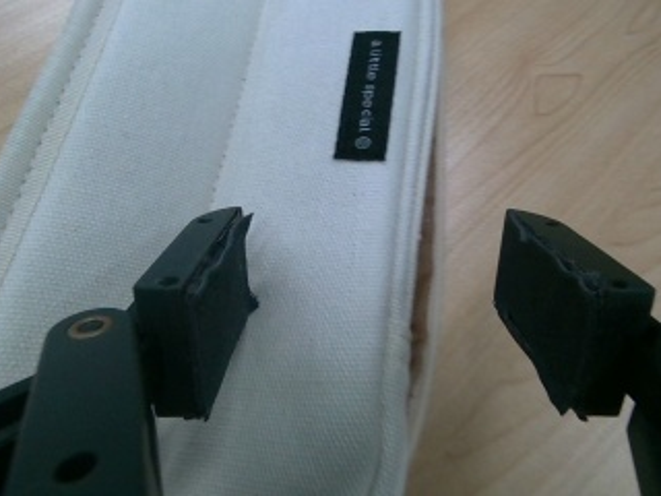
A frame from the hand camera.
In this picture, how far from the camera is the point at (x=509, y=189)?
15.6 cm or so.
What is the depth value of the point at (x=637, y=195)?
Roughly 16.1 cm from the viewpoint.
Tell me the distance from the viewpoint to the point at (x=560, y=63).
It's 18.0 cm away.
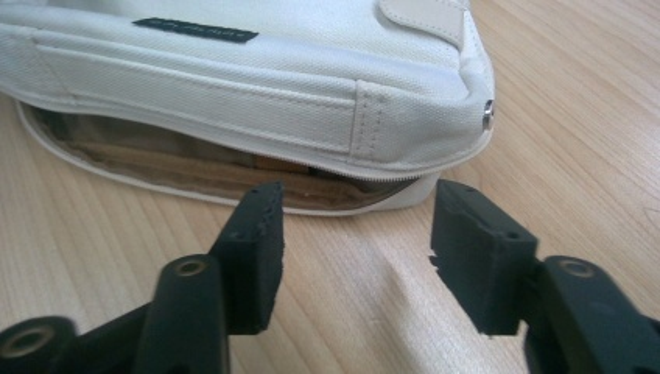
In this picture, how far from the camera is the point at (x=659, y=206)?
15.7 cm or so.
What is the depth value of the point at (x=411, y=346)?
Roughly 13.3 cm from the viewpoint.
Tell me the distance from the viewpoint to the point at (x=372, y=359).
It's 13.2 cm away.
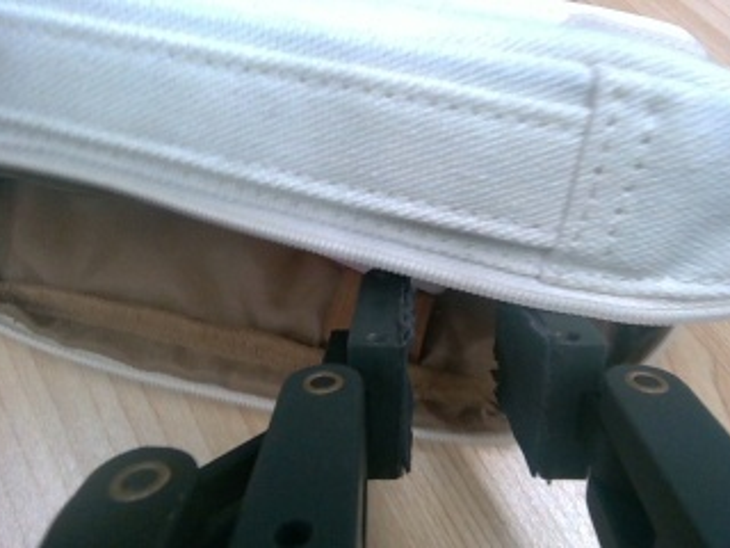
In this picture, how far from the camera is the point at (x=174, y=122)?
9.5 cm or so.
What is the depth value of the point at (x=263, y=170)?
Roughly 9.3 cm from the viewpoint.
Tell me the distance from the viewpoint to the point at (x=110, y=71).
It's 9.5 cm away.
